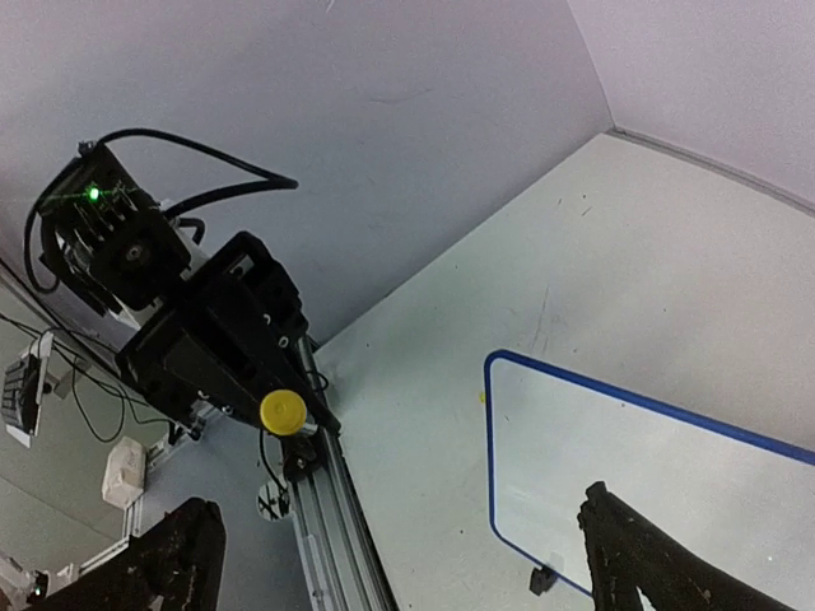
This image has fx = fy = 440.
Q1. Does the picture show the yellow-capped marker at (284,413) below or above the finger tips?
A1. In the picture, the yellow-capped marker at (284,413) is above the finger tips.

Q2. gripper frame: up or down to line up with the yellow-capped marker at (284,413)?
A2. It's down.

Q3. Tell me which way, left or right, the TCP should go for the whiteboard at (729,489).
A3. The whiteboard at (729,489)? right.

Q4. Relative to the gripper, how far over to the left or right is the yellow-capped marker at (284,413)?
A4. Looks like 1.9 inches to the left.

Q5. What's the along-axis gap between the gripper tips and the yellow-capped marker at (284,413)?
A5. 2.9 inches ahead.

